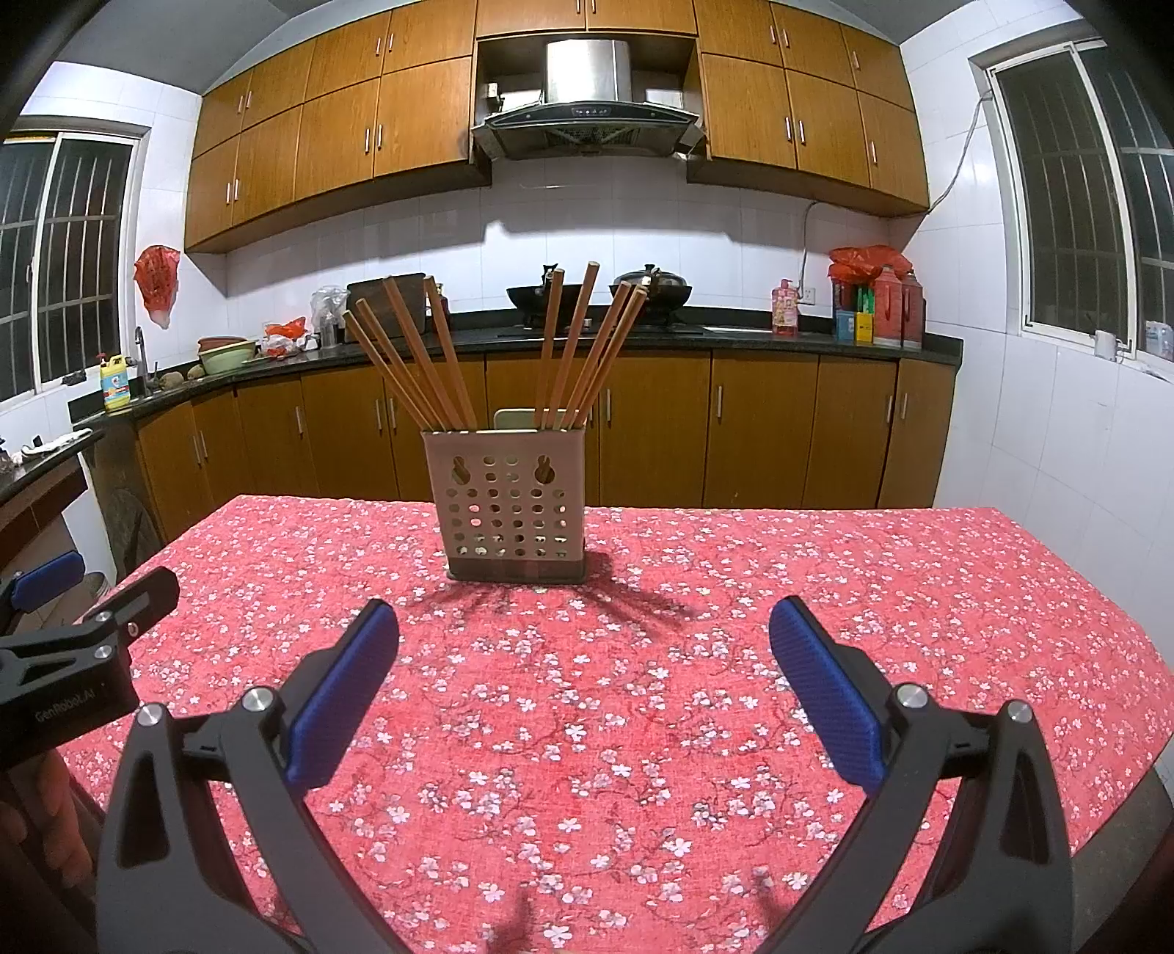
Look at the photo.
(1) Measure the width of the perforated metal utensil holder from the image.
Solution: About 12.6 cm.
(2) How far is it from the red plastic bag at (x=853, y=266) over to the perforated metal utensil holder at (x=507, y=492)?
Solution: About 203.5 cm.
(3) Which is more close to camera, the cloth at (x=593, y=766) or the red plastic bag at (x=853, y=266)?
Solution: The cloth.
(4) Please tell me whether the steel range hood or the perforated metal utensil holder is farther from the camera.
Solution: The steel range hood.
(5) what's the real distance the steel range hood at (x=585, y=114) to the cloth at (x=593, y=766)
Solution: About 177.0 cm.
